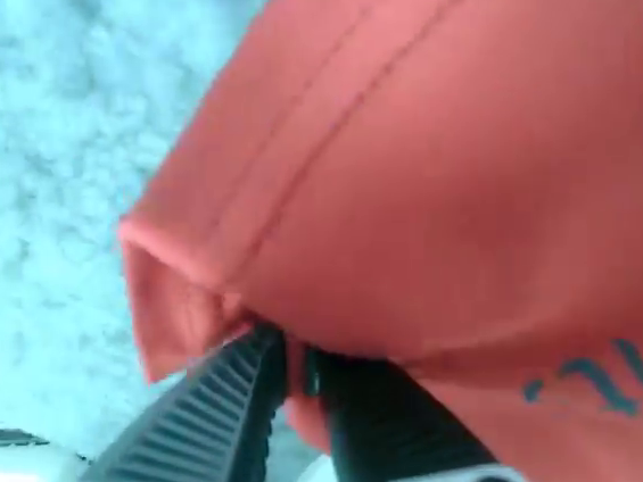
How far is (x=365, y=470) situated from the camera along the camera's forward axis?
85mm

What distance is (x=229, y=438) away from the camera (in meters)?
0.089

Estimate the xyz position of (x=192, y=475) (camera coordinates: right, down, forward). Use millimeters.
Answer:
(-20, 37, 81)

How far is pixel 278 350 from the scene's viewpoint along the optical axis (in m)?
0.123

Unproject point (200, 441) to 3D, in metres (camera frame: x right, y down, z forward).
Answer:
(-0.020, 0.034, 0.088)

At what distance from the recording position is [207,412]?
0.095m

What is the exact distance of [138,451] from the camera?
8.5 centimetres

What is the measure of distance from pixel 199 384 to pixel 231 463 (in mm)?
22

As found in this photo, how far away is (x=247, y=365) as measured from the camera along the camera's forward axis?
109mm

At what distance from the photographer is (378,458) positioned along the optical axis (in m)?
0.087

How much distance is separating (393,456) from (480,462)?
14mm

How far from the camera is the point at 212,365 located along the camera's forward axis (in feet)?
0.357

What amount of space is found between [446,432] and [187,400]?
0.048m

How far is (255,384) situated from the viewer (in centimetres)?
10.4

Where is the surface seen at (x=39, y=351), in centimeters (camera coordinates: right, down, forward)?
(-9.9, 3.9, 18.2)
